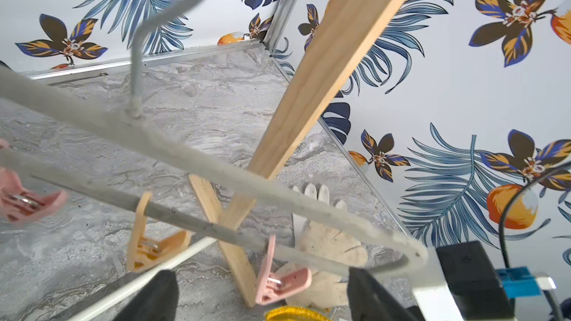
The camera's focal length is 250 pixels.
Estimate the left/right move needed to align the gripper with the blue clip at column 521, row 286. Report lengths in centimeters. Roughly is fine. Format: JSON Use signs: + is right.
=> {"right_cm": 17}
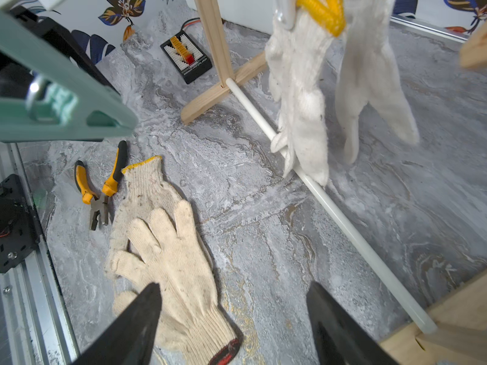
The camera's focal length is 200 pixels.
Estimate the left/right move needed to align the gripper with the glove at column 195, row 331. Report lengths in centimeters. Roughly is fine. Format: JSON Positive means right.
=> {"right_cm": -5}
